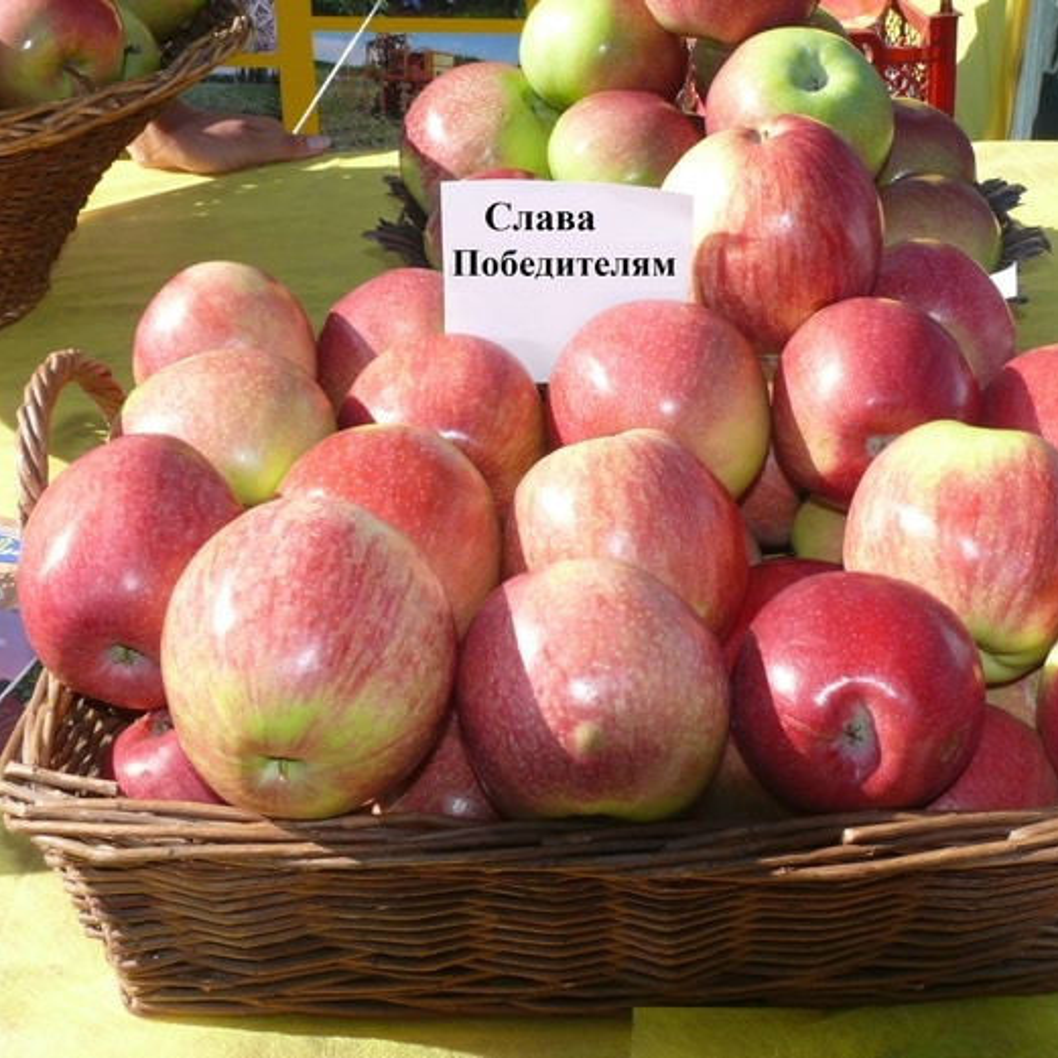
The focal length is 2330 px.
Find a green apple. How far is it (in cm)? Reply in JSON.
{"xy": [805, 88], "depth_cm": 103.5}
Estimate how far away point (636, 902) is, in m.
0.683
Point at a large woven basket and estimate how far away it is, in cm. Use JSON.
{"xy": [691, 874], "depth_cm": 65.5}
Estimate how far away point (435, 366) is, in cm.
82.9
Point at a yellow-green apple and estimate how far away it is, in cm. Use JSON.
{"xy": [309, 658], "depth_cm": 66.2}
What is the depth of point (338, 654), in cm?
66.5
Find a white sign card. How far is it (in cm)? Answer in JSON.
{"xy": [555, 258], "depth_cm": 88.2}
